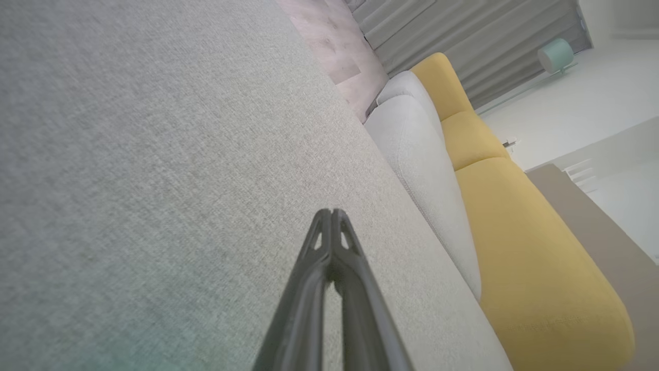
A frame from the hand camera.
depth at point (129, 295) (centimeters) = 9
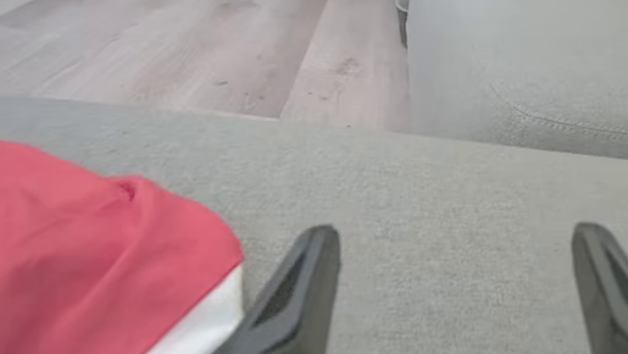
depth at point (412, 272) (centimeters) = 25
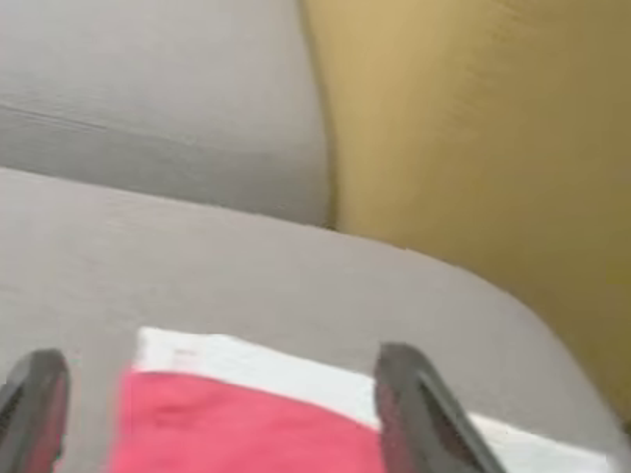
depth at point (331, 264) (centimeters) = 42
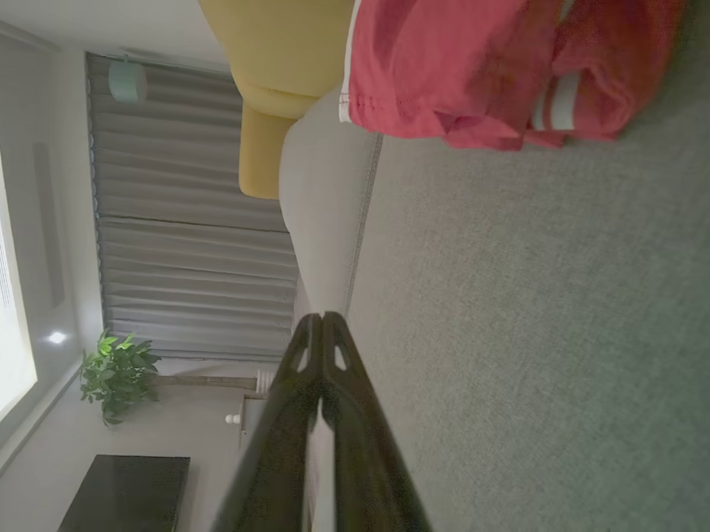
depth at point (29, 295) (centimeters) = 279
